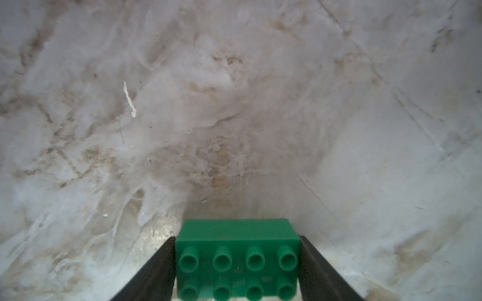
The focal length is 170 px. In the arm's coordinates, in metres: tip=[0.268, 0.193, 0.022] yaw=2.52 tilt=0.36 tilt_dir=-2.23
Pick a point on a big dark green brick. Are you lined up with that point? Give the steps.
Big dark green brick: pixel (236, 257)
Spot straight below the gripper: (238, 246)
Error right in the picture ≈ -0.001 m
Error up in the picture ≈ 0.002 m
Picture right, in the arm's axes = (cos(yaw), sin(yaw)) = (cos(2.52), sin(2.52)) = (-0.813, 0.582)
Picture up, in the arm's axes = (-sin(yaw), cos(yaw)) = (-0.582, -0.813)
Move = error right × picture right + error up × picture up = -0.001 × (-0.813, 0.582) + 0.002 × (-0.582, -0.813) = (0.000, -0.002) m
Target = tip + move = (0.268, 0.193) + (0.000, -0.002) = (0.268, 0.191) m
Length of the move = √(0.000² + (-0.002)²) = 0.002 m
Lined up (within 0.02 m)? 0.002 < 0.02, so yes
